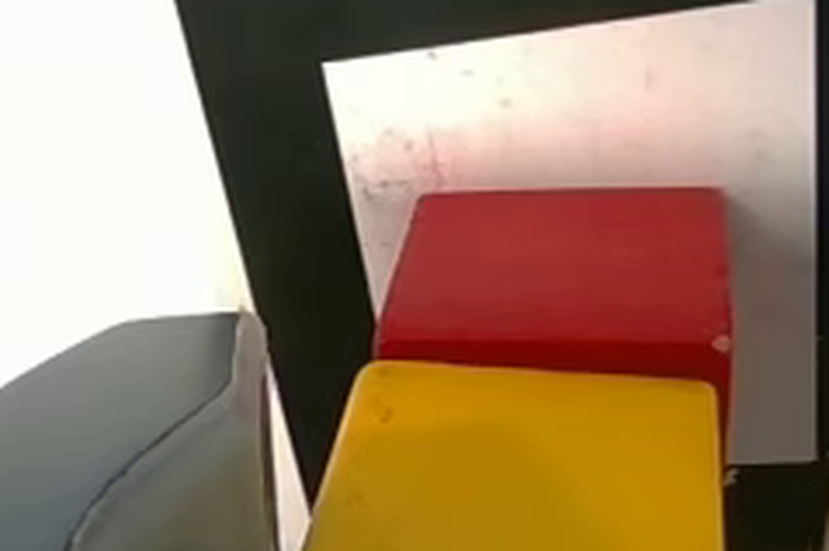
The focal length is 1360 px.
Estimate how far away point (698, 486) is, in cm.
13.3
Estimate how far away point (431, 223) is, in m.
0.18
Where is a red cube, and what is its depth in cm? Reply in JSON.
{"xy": [515, 278], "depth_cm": 16.6}
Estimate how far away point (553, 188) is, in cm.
18.4
